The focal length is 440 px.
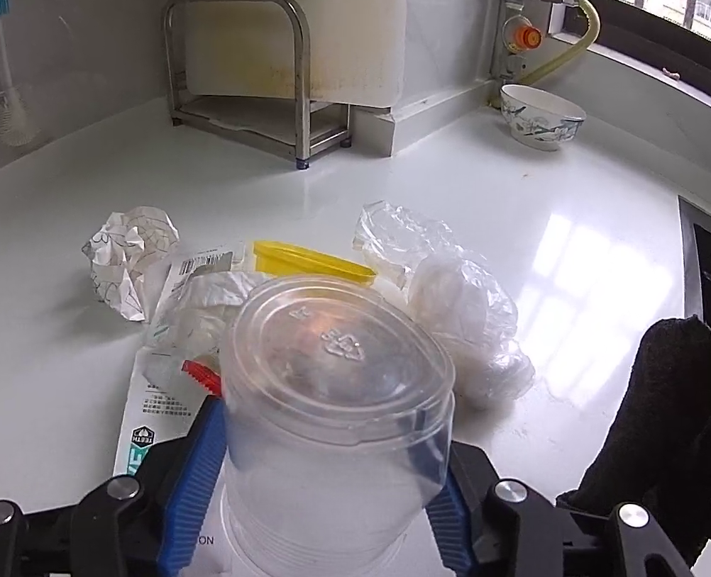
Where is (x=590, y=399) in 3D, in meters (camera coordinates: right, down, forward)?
(0.144, 0.066, 0.231)

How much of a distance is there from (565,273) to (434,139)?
0.799 feet

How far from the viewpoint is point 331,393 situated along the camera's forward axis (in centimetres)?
7.9

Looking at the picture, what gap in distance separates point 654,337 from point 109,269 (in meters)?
0.28

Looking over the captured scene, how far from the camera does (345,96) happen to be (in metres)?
0.34

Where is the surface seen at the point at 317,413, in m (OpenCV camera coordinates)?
(-0.007, 0.022, 0.075)

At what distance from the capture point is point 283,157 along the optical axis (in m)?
0.42

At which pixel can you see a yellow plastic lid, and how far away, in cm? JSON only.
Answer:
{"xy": [311, 261], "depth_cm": 22.3}

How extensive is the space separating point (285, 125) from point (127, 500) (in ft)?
1.33

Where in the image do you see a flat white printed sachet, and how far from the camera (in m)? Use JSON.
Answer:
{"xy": [158, 410], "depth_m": 0.179}

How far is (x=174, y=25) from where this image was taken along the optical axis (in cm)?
40.1

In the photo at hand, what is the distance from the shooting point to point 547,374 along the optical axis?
0.24 m

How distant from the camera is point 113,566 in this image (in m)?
0.05

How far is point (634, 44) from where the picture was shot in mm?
539

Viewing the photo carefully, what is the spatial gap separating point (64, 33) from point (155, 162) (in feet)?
0.60

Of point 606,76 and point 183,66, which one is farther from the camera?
point 606,76

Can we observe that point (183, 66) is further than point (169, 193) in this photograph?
Yes

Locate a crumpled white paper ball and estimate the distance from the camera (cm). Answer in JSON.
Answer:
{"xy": [130, 258], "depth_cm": 23.2}

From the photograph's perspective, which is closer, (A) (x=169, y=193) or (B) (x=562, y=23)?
(A) (x=169, y=193)

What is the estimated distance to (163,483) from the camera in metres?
0.07
